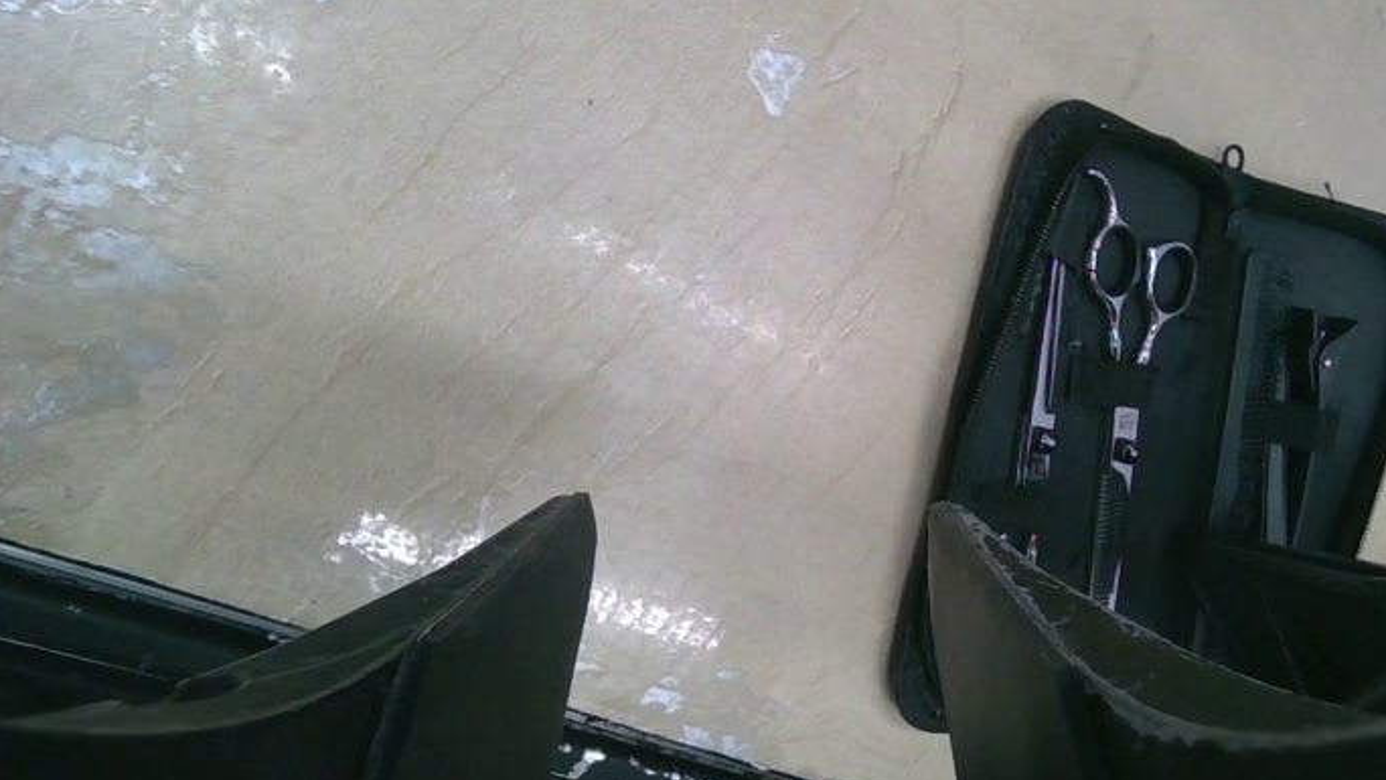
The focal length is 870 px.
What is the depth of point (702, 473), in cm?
24.6
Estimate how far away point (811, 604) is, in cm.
27.0
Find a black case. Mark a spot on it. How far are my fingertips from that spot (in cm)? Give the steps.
Where the fingertips would meet: pixel (756, 521), depth ≈ 14.8 cm
Black case: pixel (1271, 390), depth ≈ 32.6 cm
Ahead = object depth − fingertip depth = 32.6 − 14.8 = 17.8 cm
Right of the fingertips ≈ 18.4 cm
Down from the fingertips ≈ -2.0 cm
Total distance = √(ahead² + right² + down²) = √(17.8² + 18.4² + (-2.0)²) = 25.7 cm
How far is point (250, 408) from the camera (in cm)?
19.3
